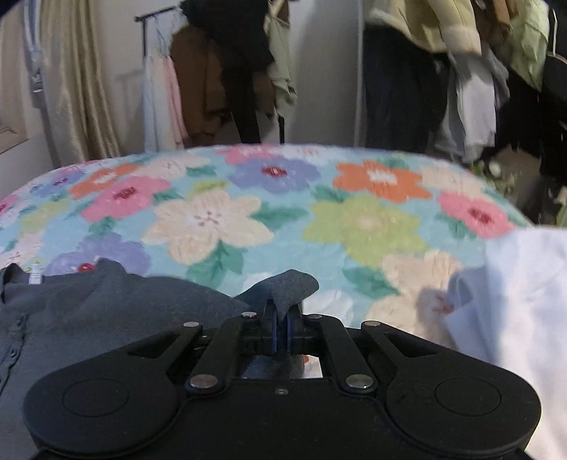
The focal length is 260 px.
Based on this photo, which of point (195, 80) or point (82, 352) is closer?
point (82, 352)

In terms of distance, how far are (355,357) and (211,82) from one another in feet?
3.09

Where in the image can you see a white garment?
[514,312]

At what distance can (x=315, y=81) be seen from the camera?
36.83 inches

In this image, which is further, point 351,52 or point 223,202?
point 351,52

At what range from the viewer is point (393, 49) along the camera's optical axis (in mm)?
631

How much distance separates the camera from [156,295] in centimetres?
17.8

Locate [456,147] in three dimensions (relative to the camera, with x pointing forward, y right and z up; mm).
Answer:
(790, 673, 378)

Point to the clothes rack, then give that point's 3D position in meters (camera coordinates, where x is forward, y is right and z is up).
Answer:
(226, 70), at (0.727, -0.175, 0.587)

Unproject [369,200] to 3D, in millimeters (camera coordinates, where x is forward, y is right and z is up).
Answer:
(351, 126, 64)

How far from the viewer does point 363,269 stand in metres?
0.24

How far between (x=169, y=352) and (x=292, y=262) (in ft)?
0.62

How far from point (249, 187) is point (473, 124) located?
916 mm

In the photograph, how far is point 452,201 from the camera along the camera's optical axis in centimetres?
35.5

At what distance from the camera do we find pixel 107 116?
1.03m

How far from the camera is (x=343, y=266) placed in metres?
0.24

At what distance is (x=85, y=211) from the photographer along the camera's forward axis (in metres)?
0.35

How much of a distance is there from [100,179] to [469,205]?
2.433ft

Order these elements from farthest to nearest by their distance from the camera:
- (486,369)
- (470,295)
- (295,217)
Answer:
(295,217), (470,295), (486,369)
